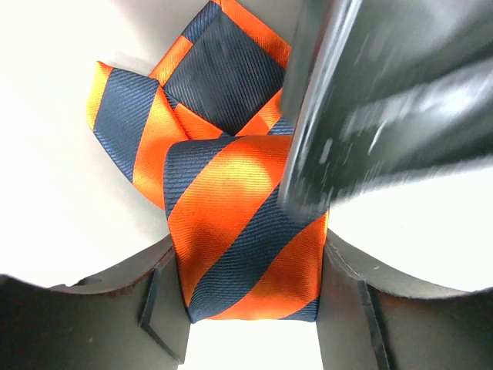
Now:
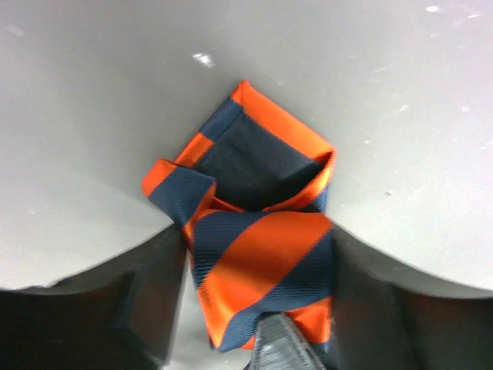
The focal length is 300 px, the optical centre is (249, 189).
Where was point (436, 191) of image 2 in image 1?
[443, 210]
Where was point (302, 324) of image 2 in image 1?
moved
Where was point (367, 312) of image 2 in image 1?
on the gripper
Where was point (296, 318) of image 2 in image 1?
moved
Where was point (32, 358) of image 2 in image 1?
on the gripper
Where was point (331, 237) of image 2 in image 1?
on the gripper
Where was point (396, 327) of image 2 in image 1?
on the gripper
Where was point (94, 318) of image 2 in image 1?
on the gripper
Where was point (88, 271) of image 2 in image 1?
on the gripper
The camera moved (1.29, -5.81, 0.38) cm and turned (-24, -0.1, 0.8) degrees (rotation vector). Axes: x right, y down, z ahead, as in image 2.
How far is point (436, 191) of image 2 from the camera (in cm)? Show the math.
Match in image 1: (443, 210)
Lens distortion: small
With the camera's turn undone = (443, 210) rotated by (24, 0.1, -0.8) degrees = (456, 77)
Disparity in y = 77 - 191 = -114 px
Pixels from centre = 77 - 189 = -112 px
Depth = (focal length × move down - pixels from centre × move ahead) / disparity = (300 × (-5.81) - (-112) × 0.38) / (-114) = (-1743 - (-42.56)) / (-114) = -1700.44 / (-114) = 14.9 cm
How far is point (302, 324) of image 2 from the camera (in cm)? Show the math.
Match in image 1: it moved, so can't triangulate
Depth by eye ≈ 12.9 cm
